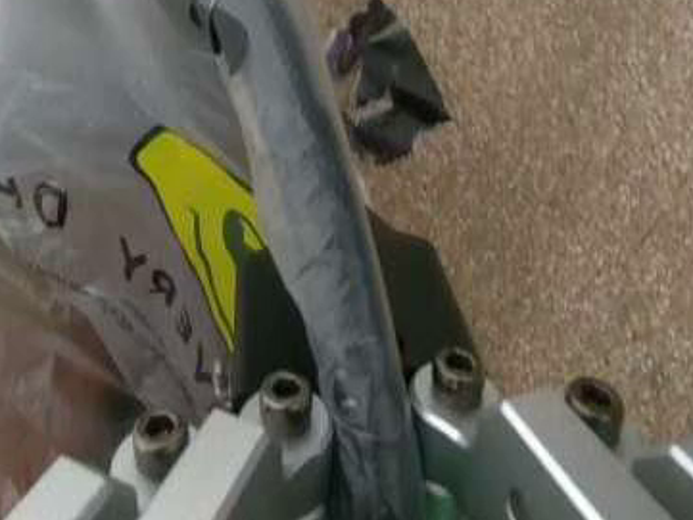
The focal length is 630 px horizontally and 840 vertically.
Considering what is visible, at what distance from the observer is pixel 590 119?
29.6 centimetres

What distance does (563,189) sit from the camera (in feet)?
0.98

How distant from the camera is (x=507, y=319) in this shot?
300mm

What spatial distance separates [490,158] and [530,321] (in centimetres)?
6.0

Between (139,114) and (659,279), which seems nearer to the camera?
(139,114)

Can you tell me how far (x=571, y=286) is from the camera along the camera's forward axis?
293 millimetres

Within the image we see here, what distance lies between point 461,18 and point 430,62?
2.2cm

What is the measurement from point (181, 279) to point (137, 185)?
0.02 m

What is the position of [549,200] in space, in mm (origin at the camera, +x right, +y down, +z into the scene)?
(91, -21, 299)

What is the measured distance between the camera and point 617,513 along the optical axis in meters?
0.07

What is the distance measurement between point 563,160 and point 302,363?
231 mm

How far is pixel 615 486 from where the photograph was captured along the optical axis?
2.92 inches

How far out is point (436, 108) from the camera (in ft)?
1.05

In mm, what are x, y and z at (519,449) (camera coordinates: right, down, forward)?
(21, 17, 81)

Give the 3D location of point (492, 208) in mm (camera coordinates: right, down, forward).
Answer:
(68, -19, 308)

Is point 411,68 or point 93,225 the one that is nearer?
point 93,225

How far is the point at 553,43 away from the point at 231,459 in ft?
0.89

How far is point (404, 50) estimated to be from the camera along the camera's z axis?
0.33 metres

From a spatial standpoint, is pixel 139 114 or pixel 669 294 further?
pixel 669 294

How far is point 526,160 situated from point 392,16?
90mm

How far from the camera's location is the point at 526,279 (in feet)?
0.98
